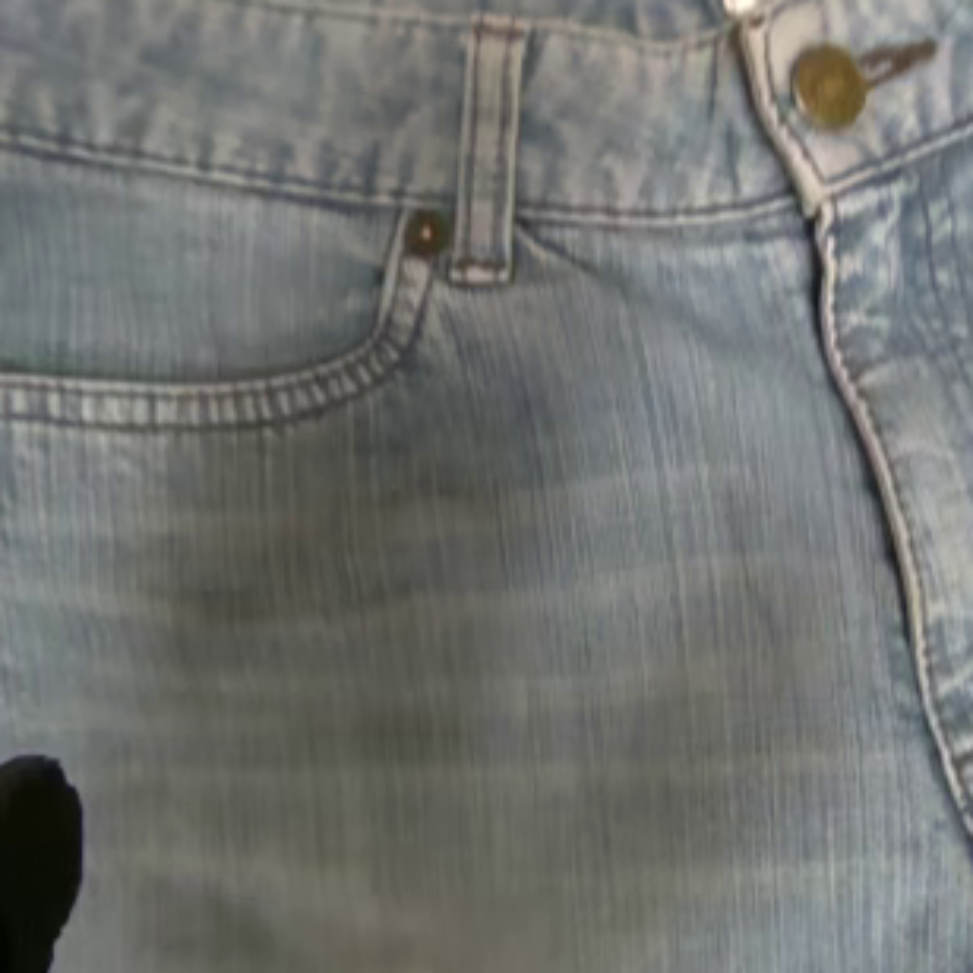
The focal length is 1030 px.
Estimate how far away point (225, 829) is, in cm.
24.9
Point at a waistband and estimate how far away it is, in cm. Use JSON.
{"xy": [244, 58], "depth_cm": 23.4}
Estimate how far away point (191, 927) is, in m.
0.25
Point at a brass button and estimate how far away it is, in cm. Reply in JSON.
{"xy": [829, 77], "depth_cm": 22.6}
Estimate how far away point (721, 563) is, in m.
0.24
